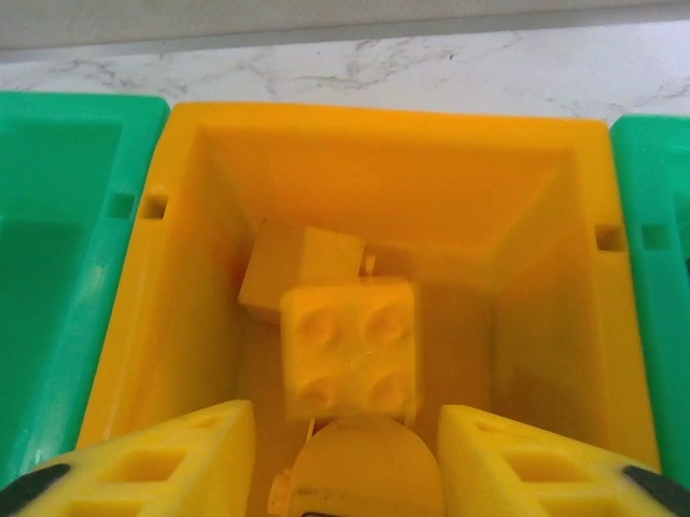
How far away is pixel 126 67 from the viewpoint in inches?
8.75

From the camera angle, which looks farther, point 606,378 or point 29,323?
point 29,323

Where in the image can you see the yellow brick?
(350, 350)

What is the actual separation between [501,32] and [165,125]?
0.619 feet

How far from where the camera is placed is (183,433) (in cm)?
7.5

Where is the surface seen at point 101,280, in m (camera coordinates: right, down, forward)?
(-0.058, 0.004, 0.101)

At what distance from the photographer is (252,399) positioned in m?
0.16

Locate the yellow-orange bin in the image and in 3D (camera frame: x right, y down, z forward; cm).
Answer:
(377,151), at (0.9, -3.0, 11.6)

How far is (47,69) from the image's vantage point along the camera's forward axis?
0.733 feet

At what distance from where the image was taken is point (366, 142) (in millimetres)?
113

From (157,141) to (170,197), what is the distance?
0.062 ft

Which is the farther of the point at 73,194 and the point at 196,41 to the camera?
the point at 196,41

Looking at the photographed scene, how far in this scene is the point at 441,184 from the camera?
0.418 ft

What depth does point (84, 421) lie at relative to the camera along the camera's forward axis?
90mm

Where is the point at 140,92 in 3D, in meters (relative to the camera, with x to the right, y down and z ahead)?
(-0.105, -0.087, 0.216)

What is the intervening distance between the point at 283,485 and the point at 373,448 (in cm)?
2.5

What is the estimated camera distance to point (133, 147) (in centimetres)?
11.3

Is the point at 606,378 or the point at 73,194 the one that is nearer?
the point at 606,378

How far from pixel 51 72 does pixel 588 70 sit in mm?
278
